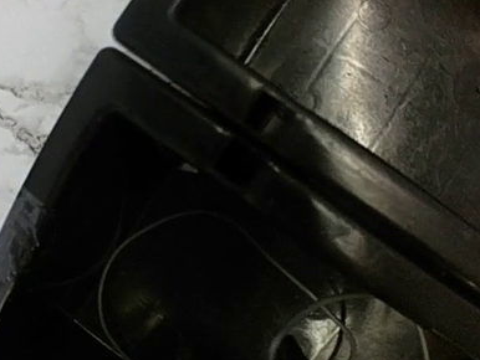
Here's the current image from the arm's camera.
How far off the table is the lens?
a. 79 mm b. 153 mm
b. 153 mm

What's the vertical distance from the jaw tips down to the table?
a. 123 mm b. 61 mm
b. 61 mm

